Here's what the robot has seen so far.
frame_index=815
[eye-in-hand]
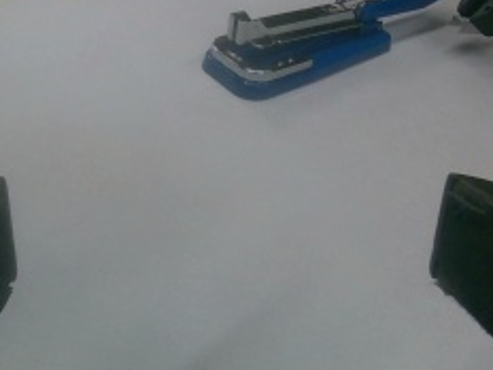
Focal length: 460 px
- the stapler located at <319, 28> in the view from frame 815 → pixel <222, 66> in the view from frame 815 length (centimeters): 7.0
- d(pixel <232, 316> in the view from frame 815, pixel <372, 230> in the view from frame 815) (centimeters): 7.7
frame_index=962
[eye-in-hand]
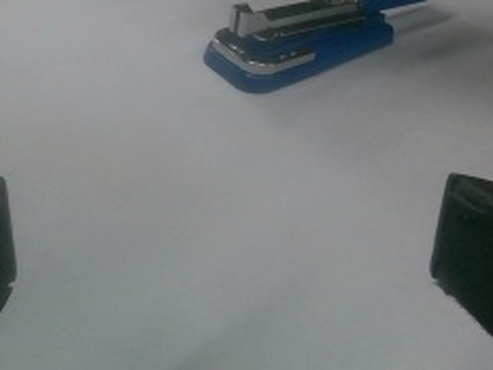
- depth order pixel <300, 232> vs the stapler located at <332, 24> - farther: stapler located at <332, 24>
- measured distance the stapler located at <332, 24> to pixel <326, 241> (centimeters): 16.5
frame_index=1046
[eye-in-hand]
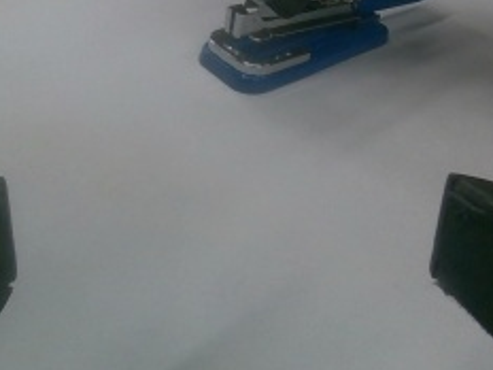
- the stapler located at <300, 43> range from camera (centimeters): 29.3
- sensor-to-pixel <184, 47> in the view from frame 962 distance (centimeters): 30.6
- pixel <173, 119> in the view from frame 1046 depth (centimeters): 24.8
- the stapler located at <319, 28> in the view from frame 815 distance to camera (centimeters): 30.2
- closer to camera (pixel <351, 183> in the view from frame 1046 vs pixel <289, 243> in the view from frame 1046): pixel <289, 243> in the view from frame 1046
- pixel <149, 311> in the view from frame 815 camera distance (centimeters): 16.9
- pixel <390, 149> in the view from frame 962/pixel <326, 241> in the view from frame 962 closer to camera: pixel <326, 241> in the view from frame 962
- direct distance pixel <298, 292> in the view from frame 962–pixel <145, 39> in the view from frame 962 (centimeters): 21.1
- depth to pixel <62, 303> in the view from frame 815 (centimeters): 16.5
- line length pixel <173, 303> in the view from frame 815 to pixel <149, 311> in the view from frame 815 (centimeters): 0.9
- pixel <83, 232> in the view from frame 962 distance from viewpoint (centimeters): 18.6
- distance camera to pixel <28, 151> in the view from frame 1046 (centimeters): 21.6
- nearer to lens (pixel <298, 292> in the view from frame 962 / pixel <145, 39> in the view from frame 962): pixel <298, 292> in the view from frame 962
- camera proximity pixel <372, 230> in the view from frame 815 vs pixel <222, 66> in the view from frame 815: pixel <372, 230> in the view from frame 815
